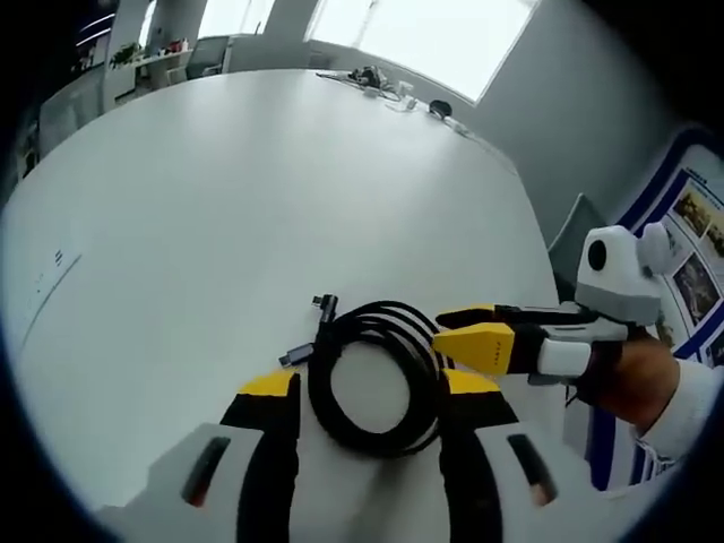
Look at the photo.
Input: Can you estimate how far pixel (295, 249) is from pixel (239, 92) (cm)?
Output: Approx. 55.5 centimeters
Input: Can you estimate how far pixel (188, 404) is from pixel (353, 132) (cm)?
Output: Approx. 48.7 centimeters
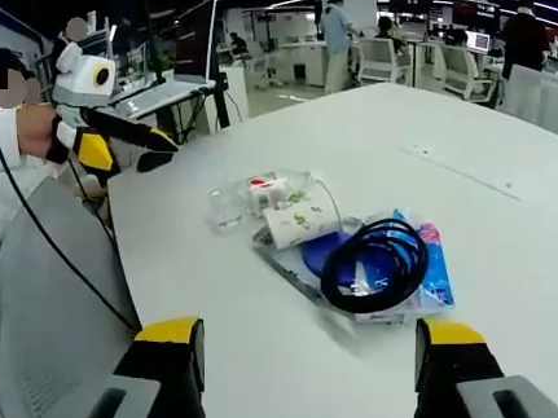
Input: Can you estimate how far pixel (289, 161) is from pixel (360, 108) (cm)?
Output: Approx. 41.1 centimeters
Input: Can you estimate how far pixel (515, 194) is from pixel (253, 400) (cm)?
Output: Approx. 52.2 centimeters
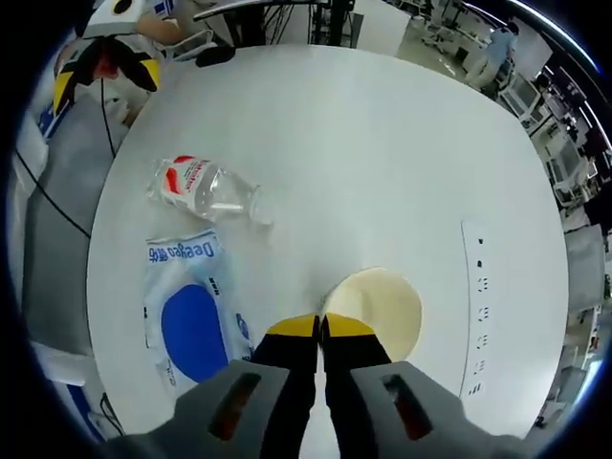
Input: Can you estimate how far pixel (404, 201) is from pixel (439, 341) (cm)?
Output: Approx. 17.5 centimeters
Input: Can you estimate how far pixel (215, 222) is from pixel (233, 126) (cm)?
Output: Approx. 14.0 centimeters
